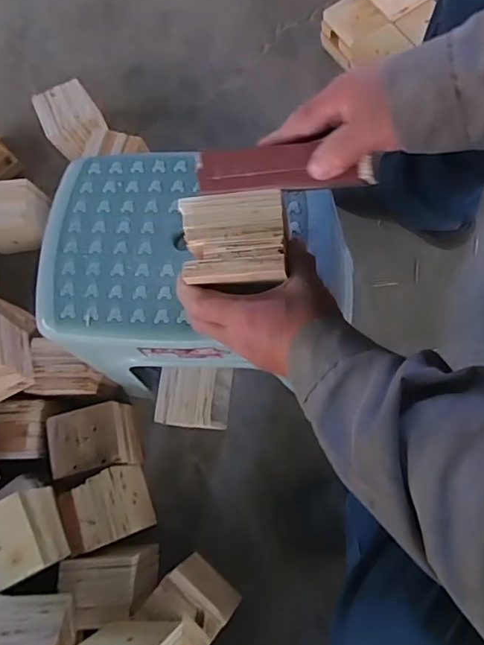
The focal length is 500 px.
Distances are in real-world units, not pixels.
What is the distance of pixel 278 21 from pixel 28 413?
86.1cm

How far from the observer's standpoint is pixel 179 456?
0.827 metres

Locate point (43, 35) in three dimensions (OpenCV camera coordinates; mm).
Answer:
(-383, -587, 1091)

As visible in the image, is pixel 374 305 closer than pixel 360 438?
No

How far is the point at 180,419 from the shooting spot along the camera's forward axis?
2.403 ft

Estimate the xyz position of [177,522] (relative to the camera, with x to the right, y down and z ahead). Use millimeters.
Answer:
(-84, 301, 816)

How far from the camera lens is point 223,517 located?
2.636 feet

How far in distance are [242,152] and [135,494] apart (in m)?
0.534

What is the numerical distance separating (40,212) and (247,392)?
433mm

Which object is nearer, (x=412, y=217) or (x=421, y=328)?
(x=412, y=217)

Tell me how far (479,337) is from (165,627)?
60.7 cm

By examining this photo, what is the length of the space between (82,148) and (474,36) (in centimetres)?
72.6

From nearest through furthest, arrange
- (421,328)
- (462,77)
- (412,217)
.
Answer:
(462,77)
(412,217)
(421,328)

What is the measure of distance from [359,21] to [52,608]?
99.6 centimetres

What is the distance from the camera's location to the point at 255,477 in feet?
2.604

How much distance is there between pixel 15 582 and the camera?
674 millimetres

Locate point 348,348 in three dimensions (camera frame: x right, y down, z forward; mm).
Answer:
(87, 19, 383)

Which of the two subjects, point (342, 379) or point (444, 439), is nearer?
point (444, 439)

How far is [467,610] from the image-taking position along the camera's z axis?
0.796 ft

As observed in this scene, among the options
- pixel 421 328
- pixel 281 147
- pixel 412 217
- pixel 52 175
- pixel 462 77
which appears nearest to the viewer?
pixel 462 77

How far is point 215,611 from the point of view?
2.194 feet

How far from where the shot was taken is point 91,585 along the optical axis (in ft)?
2.344

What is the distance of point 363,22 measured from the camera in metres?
0.858
